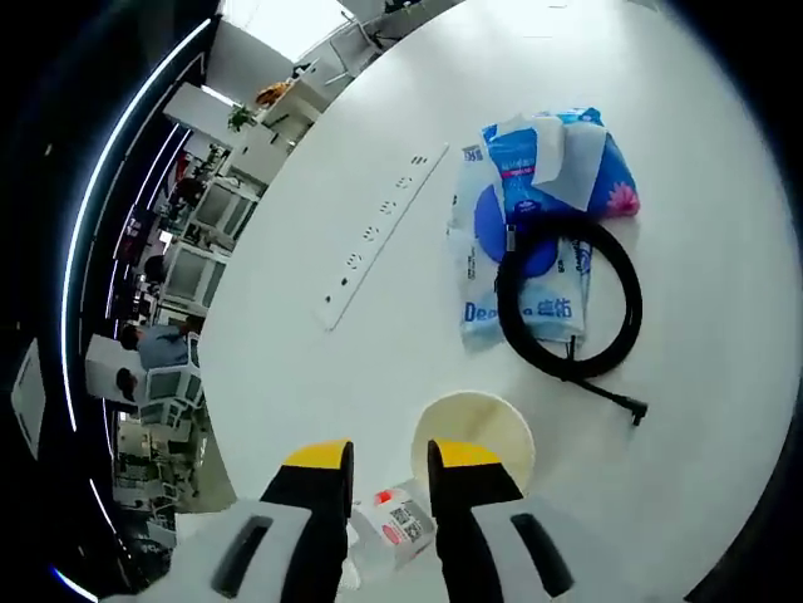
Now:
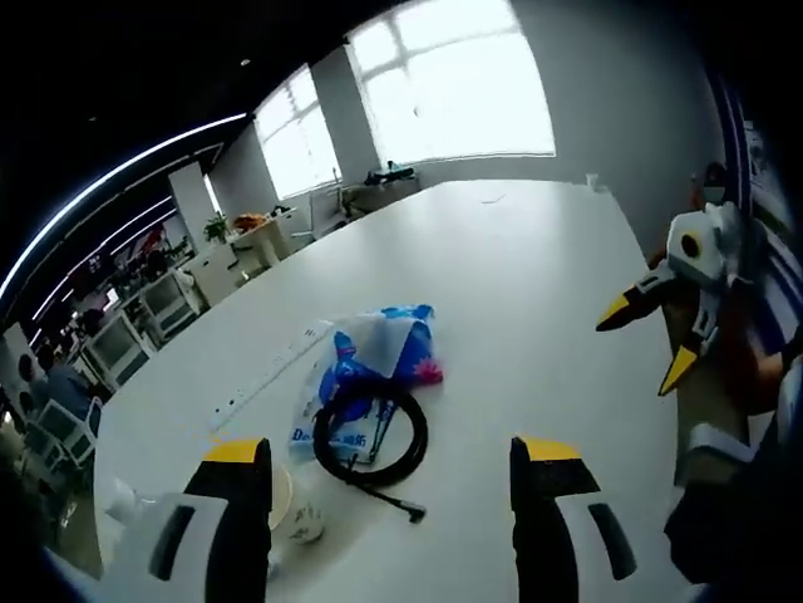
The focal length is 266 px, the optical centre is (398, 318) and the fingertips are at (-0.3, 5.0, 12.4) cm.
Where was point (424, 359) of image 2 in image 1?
[620, 185]
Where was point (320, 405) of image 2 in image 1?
[488, 258]
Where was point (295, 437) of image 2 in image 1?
[468, 317]
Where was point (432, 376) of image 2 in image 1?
[627, 207]
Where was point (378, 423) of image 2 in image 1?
[580, 280]
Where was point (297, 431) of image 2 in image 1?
[469, 307]
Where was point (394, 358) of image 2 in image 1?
[589, 183]
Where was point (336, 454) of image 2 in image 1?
[536, 334]
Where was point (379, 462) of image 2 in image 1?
[592, 339]
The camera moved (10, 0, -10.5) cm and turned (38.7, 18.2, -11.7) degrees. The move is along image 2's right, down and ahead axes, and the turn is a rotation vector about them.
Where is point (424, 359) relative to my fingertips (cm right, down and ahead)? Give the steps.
In image 1: (620, 185)
Lens distortion: too large to triangulate
Depth ≈ 31.3 cm
Right of the camera = (x - centre x) · depth / focal length = (424 - 398) · 31.3 / 266 = 3.1 cm
Down from the camera = (y - centre y) · depth / focal length = (359 - 318) · 31.3 / 266 = 4.8 cm
From the fingertips = (right, down, depth) - fingertips = (3.1, 4.8, 31.3) - (-0.3, 5.0, 12.4) = (3.4, -0.2, 18.9) cm
Between the fingers? no
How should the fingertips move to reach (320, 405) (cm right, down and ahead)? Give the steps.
In image 1: (488, 258)
Lens distortion: too large to triangulate
Depth ≈ 32.0 cm
Right of the camera ≈ -10.1 cm
Down from the camera ≈ 11.1 cm
From the fingertips = (right, down, depth) - fingertips = (-10.1, 11.1, 32.0) - (-0.3, 5.0, 12.4) = (-9.8, 6.1, 19.6) cm
Between the fingers? no
